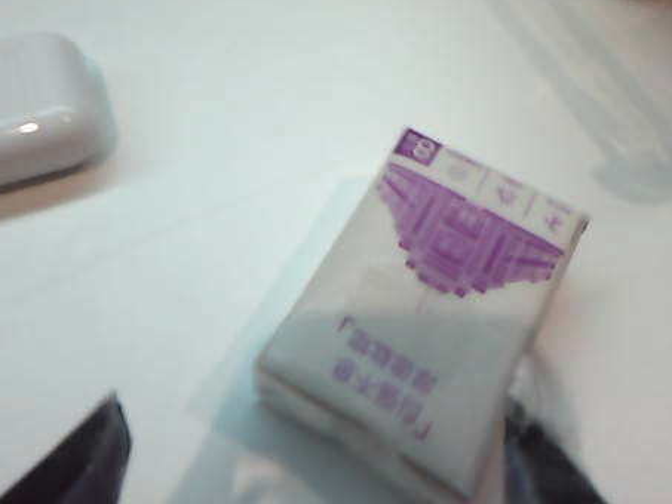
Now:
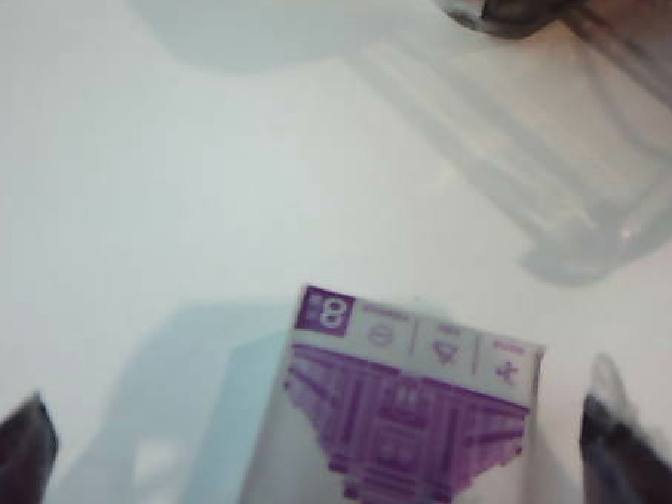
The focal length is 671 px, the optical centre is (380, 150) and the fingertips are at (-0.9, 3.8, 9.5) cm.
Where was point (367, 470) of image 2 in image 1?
[426, 254]
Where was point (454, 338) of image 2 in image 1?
[515, 189]
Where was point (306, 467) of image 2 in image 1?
[381, 241]
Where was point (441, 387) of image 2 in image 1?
[496, 218]
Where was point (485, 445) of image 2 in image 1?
[521, 265]
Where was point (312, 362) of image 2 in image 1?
[400, 176]
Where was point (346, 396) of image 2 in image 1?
[421, 204]
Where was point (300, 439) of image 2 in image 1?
[381, 223]
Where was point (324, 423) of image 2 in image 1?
[401, 216]
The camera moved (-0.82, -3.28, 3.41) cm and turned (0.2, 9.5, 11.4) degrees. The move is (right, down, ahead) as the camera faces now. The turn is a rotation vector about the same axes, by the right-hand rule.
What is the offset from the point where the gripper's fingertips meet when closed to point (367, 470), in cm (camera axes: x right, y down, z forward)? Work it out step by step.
In image 1: (426, 254)
Lens distortion: small
Without the rotation = (426, 254) rotated by (-0.2, -9.5, -11.4) degrees = (335, 256)
Shift in y = 256 - 470 = -214 px
Pixels from centre = 256 - 150 = 106 px
Depth = (focal length * move down - pixels from centre * move ahead) / shift = (671 * (-3.28) - 106 * 3.41) / (-214) = (-2200.88 - 361.46) / (-214) = -2562.34 / (-214) = 12.0 cm
Right of the camera = (x - centre x) * depth / focal length = (367 - 380) * 12.0 / 671 = -0.2 cm
Down from the camera = (y - centre y) * depth / focal length = (470 - 150) * 12.0 / 671 = 5.7 cm
Offset = (right, down, depth) - fingertips = (-0.2, 5.7, 12.0) - (-0.9, 3.8, 9.5) = (0.7, 1.9, 2.5) cm
Would closing now pinch that exact spot? no
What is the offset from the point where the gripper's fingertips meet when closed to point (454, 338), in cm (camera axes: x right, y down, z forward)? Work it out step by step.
In image 1: (515, 189)
Lens distortion: small
Without the rotation = (515, 189) rotated by (-0.2, -9.5, -11.4) degrees = (408, 175)
Shift in y = 175 - 338 = -163 px
Pixels from centre = 175 - 150 = 25 px
Depth = (focal length * move down - pixels from centre * move ahead) / shift = (671 * (-3.28) - 25 * 3.41) / (-163) = (-2200.88 - 85.25) / (-163) = -2286.13 / (-163) = 14.0 cm
Right of the camera = (x - centre x) * depth / focal length = (454 - 380) * 14.0 / 671 = 1.5 cm
Down from the camera = (y - centre y) * depth / focal length = (338 - 150) * 14.0 / 671 = 3.9 cm
Offset = (right, down, depth) - fingertips = (1.5, 3.9, 14.0) - (-0.9, 3.8, 9.5) = (2.4, 0.1, 4.5) cm
Would closing now pinch that exact spot? no
